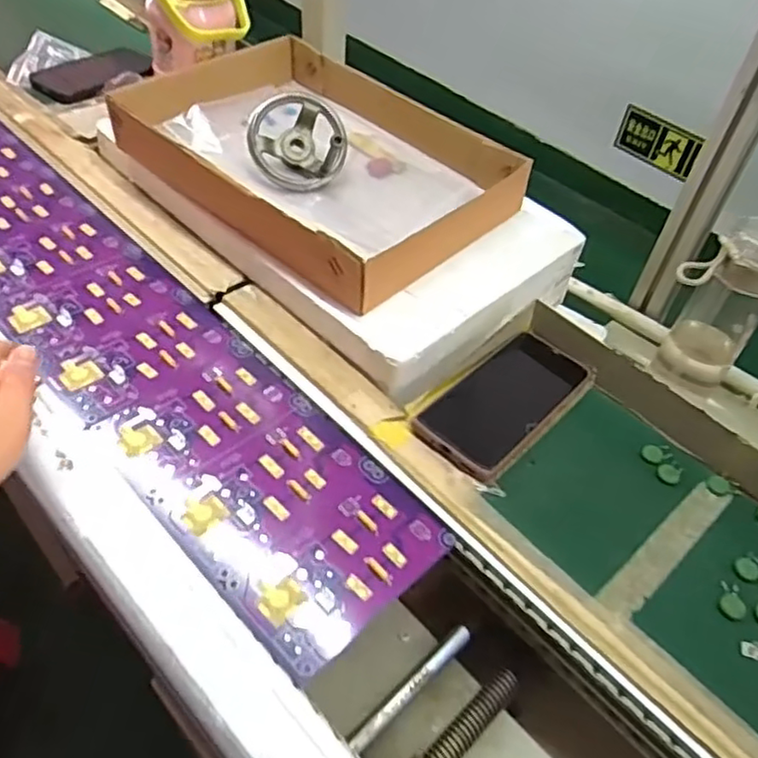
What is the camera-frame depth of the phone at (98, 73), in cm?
84.5
